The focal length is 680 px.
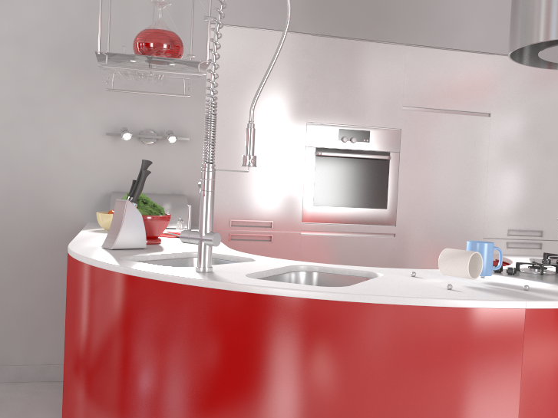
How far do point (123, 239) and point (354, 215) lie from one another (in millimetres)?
1946

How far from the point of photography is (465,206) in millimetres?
4262

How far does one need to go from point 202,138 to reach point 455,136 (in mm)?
1576

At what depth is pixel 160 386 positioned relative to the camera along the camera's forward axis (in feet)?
6.24

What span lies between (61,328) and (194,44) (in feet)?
5.73

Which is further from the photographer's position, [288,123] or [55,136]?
[288,123]

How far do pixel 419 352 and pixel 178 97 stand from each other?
2565 millimetres

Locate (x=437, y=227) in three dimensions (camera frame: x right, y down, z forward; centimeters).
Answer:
(100, 12, 423)

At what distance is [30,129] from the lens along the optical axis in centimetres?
371

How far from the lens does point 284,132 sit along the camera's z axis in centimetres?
400

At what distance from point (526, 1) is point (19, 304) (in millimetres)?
2938

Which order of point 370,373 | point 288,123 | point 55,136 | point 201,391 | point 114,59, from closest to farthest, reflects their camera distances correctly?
point 370,373 < point 201,391 < point 114,59 < point 55,136 < point 288,123

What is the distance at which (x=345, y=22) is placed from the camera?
4043mm

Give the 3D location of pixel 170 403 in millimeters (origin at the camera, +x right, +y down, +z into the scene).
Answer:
(-299, 535, 1882)

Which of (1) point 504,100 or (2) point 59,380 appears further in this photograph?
(1) point 504,100

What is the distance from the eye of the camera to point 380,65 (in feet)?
13.5

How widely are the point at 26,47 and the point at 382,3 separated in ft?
6.70

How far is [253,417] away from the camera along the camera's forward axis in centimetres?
176

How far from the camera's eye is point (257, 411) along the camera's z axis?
1.76 meters

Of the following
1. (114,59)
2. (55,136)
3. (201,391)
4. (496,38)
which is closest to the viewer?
(201,391)

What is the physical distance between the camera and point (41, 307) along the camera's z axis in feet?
12.3

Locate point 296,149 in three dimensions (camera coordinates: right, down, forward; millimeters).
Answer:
(105, -353, 4018)

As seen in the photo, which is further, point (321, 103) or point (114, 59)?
point (321, 103)
